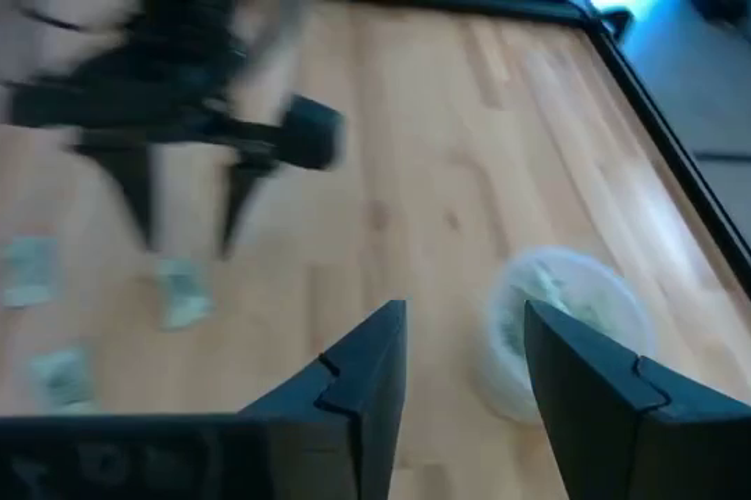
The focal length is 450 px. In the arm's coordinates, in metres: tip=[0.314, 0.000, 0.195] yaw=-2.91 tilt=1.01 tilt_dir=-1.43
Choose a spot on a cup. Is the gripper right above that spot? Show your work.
Cup: pixel (615, 309)
Spot straight below the gripper: (399, 481)
Gap right in the picture ≈ 0.128 m
Gap up in the picture ≈ 0.091 m
Picture right, in the arm's axes = (cos(yaw), sin(yaw)) = (cos(-2.91), sin(-2.91)) = (-0.973, -0.230)
Picture up, in the arm's axes = (-sin(yaw), cos(yaw)) = (0.230, -0.973)
Move = gap right × picture right + gap up × picture up = 0.128 × (-0.973, -0.230) + 0.091 × (0.230, -0.973) = (-0.104, -0.118) m
New position = tip + move = (0.314, 0.000) + (-0.104, -0.118) = (0.210, -0.118) m
Length of the move = √((-0.104)² + (-0.118)²) = 0.157 m
Lined up (within 0.02 m)? 0.157 ≥ 0.02, so no
